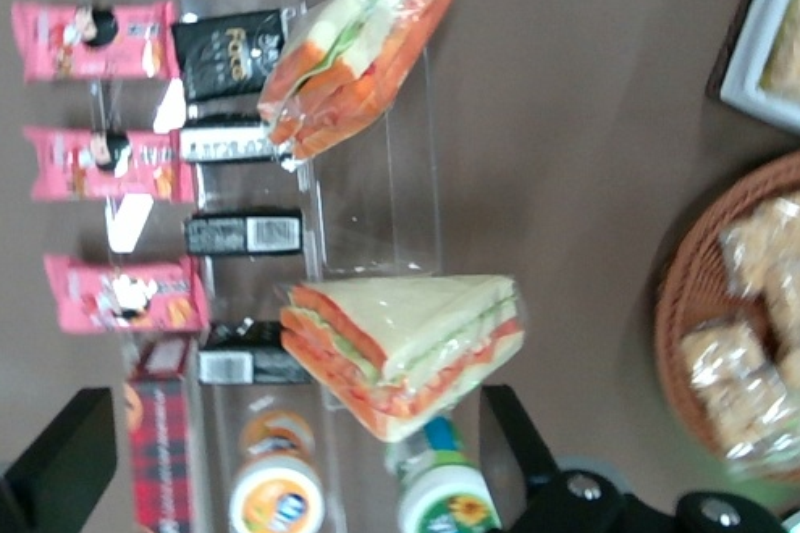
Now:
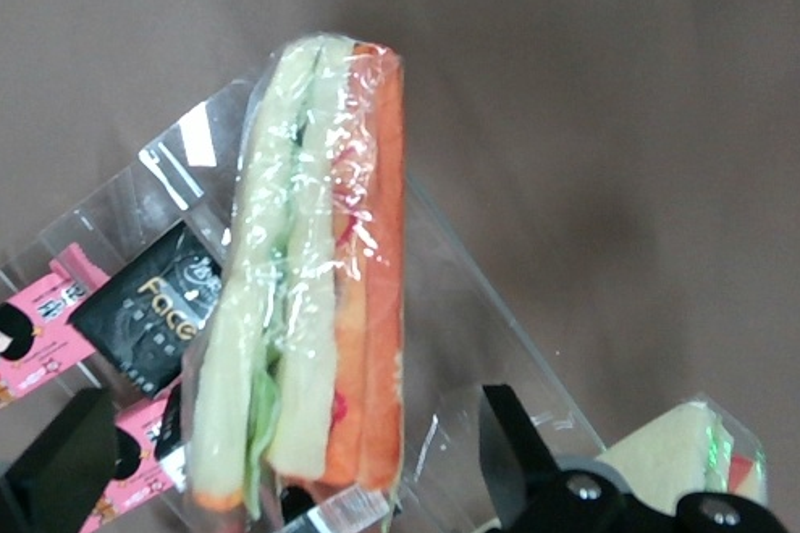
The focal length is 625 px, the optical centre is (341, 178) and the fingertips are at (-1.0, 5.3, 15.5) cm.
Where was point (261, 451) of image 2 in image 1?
[339, 50]
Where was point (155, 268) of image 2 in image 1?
[244, 24]
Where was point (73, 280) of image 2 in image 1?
[162, 19]
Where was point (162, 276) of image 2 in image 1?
[245, 31]
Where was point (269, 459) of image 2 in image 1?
[342, 56]
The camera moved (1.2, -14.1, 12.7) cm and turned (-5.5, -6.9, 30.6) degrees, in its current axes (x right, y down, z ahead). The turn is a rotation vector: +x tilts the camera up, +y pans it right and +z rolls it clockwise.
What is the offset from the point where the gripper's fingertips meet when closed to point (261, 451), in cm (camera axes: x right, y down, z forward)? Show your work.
In image 1: (339, 50)
Lens distortion: small
With the camera's turn undone = (339, 50) rotated by (5.5, 6.9, -30.6) degrees = (329, -12)
Disparity in y = -12 − 451 = -463 px
Pixels from centre = -12 − 178 = -190 px
Depth = (focal length × move down − pixels from centre × move ahead) / disparity = (625 × (-14.1) − (-190) × 12.7) / (-463) = (-8812.5 − (-2413)) / (-463) = -6399.5 / (-463) = 13.8 cm
Right of the camera = (x − centre x) × depth / focal length = (261 − 341) × 13.8 / 625 = -1.8 cm
Down from the camera = (y − centre y) × depth / focal length = (451 − 178) × 13.8 / 625 = 6.0 cm
From the fingertips = (right, down, depth) − fingertips = (-1.8, 6.0, 13.8) − (-1.0, 5.3, 15.5) = (-0.8, 0.7, -1.7) cm
If I closed now, would that point be between the fingertips? yes
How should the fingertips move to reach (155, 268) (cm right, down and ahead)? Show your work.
In image 1: (244, 24)
Lens distortion: small
With the camera's turn undone = (244, 24) rotated by (5.5, 6.9, -30.6) degrees = (235, 17)
Disparity in y = 17 − 268 = -251 px
Pixels from centre = 17 − 178 = -161 px
Depth = (focal length × move down − pixels from centre × move ahead) / disparity = (625 × (-14.1) − (-161) × 12.7) / (-251) = (-8812.5 − (-2044.7)) / (-251) = -6767.8 / (-251) = 27.0 cm
Right of the camera = (x − centre x) × depth / focal length = (155 − 341) × 27.0 / 625 = -8.0 cm
Down from the camera = (y − centre y) × depth / focal length = (268 − 178) × 27.0 / 625 = 3.9 cm
From the fingertips = (right, down, depth) − fingertips = (-8.0, 3.9, 27.0) − (-1.0, 5.3, 15.5) = (-7.0, -1.4, 11.5) cm
If I closed now, would that point be between the fingertips? no
